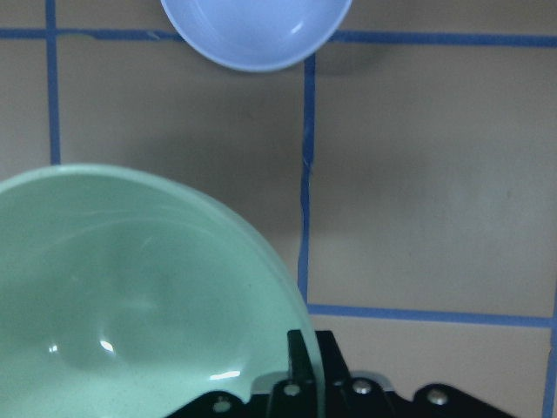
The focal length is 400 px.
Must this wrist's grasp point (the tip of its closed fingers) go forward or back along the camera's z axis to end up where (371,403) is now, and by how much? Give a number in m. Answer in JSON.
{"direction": "back", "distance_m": 0.053}

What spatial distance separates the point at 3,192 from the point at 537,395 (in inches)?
17.75

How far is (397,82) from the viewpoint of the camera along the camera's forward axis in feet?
1.178

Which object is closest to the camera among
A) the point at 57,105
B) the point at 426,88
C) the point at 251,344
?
the point at 251,344

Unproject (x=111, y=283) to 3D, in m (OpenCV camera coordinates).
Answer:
(-0.077, 0.033, 0.184)

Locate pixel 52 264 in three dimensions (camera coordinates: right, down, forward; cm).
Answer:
(-9.9, 2.3, 17.4)

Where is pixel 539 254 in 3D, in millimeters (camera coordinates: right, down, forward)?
(234, 40, 365)

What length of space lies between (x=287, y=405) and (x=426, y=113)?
1.034ft

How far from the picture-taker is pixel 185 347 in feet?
0.606

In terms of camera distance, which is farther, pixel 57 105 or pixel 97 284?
pixel 57 105

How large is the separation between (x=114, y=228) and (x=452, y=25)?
330 millimetres

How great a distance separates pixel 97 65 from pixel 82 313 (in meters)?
0.276

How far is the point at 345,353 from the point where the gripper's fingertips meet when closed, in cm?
24.4

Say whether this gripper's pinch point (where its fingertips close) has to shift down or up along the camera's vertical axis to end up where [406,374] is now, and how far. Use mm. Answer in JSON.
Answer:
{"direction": "down", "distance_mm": 99}

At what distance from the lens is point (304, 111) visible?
36.6 cm

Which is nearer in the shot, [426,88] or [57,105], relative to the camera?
[426,88]

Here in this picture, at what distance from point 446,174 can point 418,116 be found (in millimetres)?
59

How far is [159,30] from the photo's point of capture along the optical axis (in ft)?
1.208

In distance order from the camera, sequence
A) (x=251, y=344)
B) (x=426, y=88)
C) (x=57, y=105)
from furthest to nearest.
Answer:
(x=57, y=105), (x=426, y=88), (x=251, y=344)

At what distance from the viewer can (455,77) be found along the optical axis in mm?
356

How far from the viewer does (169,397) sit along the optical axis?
182mm

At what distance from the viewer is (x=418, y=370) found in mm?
383

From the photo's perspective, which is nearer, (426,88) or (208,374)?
(208,374)

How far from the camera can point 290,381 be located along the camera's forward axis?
11.8 cm

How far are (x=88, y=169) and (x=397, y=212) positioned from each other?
0.286 metres

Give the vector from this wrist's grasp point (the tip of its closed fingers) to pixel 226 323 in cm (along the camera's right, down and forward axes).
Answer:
(-3.7, -0.7, 2.0)

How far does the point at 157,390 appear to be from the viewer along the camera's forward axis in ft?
0.600
